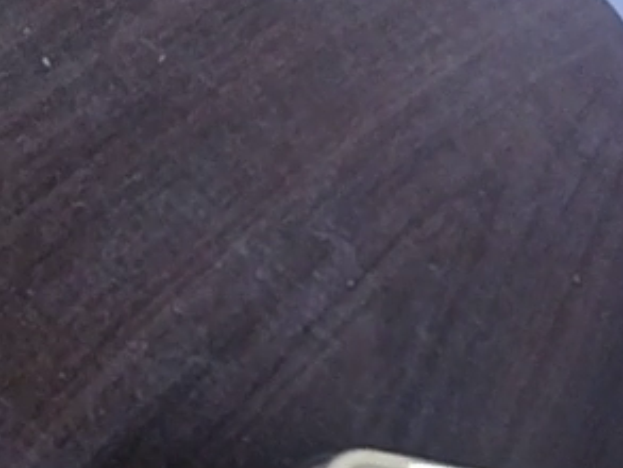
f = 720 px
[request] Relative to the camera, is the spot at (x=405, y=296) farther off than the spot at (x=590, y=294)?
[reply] no
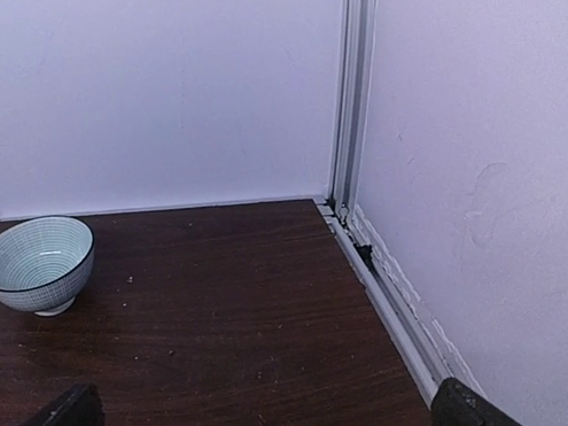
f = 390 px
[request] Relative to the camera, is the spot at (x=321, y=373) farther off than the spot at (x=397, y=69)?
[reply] no
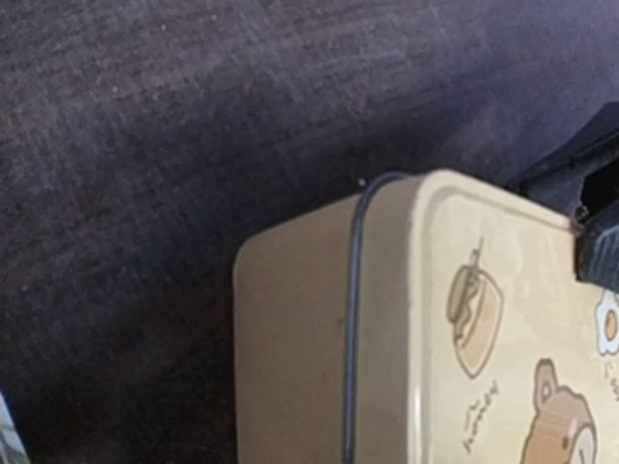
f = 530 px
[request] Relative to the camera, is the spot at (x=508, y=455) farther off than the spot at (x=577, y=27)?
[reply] no
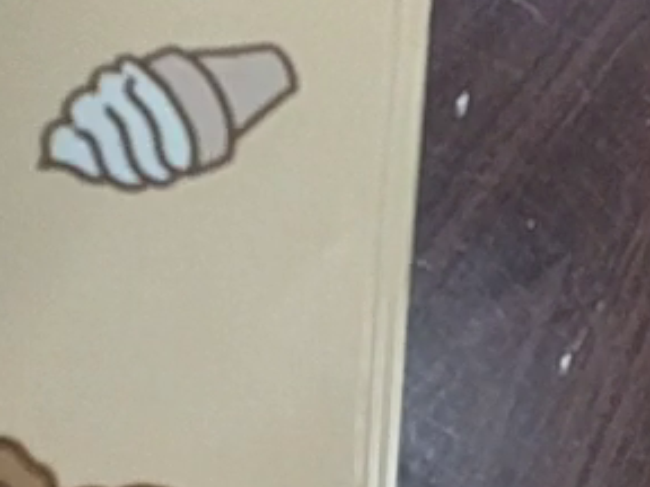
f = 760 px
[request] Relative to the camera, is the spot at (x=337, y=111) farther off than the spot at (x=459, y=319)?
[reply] no
